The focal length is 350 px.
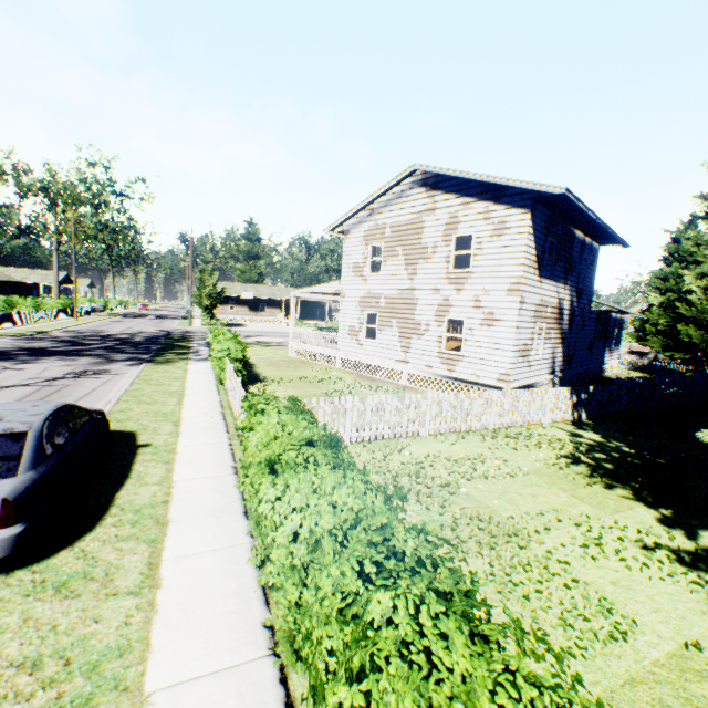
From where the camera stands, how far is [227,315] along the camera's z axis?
2322 inches

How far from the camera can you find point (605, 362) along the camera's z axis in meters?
24.9

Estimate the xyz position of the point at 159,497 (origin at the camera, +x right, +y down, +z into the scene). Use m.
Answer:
(-3.35, 2.47, 6.11)

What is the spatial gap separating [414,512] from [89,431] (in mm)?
6152

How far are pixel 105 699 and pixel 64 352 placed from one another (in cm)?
2272

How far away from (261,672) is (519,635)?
2612 millimetres

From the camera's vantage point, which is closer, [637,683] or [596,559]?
[637,683]

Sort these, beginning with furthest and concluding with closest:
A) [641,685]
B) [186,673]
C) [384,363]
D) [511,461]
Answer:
[384,363], [511,461], [641,685], [186,673]

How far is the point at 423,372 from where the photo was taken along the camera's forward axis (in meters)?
16.7

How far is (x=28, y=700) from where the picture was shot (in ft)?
9.75

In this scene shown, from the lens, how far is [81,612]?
3.82m

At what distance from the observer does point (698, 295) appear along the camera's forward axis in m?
24.1

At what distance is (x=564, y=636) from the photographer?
13.2 ft

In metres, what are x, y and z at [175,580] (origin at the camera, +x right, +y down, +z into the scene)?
(-2.20, 2.78, 4.35)

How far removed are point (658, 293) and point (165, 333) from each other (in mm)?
54023

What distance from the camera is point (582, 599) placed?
459cm

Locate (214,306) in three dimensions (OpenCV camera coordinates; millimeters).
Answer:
(-17974, -6039, 45469)

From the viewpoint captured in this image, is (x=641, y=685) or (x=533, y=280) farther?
(x=533, y=280)

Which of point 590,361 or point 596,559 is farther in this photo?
point 590,361

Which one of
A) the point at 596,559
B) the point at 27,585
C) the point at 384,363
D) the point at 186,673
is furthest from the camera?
the point at 384,363

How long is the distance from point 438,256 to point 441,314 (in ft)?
8.59

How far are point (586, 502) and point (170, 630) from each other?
24.3 feet

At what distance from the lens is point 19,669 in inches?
126
